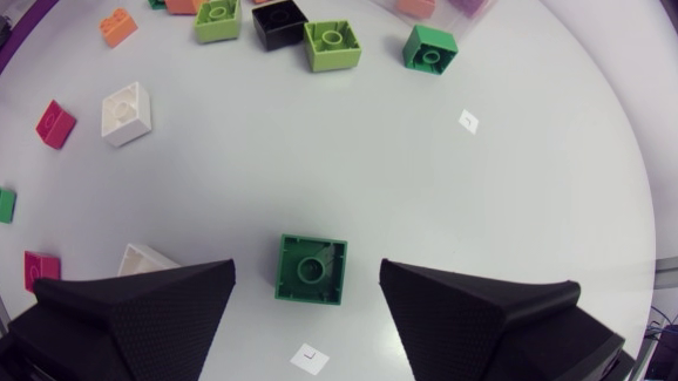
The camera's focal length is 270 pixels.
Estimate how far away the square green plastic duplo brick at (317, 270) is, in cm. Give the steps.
Real size: about 3.1 cm
Edge pixels: (278, 266), (342, 273)
Size in the image = sqrt((342 - 278)^2 + (273 - 266)^2) = 64 px
Depth = focal length * real size / size in the image = 270 * 3.1 / 64 = 13.1 cm
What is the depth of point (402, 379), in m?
0.132
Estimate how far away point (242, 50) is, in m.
0.171
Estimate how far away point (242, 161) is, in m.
0.154
